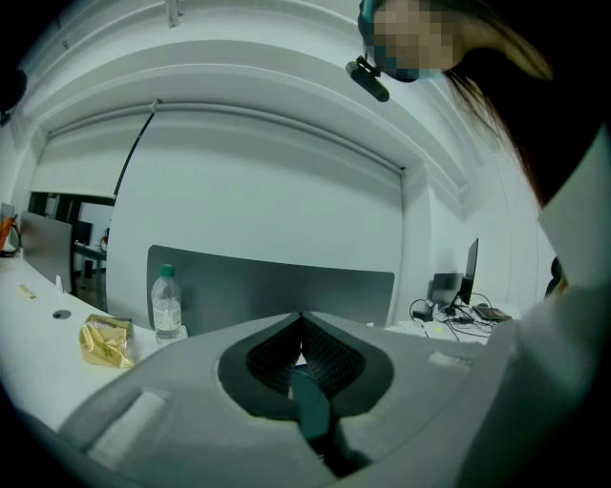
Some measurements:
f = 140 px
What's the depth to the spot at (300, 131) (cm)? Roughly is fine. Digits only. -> 72
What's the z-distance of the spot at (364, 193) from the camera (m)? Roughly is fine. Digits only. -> 0.84
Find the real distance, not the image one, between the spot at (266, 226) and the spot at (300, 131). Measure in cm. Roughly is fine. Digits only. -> 60
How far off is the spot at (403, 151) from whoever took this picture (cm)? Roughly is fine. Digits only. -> 79
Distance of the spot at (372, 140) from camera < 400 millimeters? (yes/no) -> No.
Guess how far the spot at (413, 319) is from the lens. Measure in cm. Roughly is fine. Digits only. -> 55
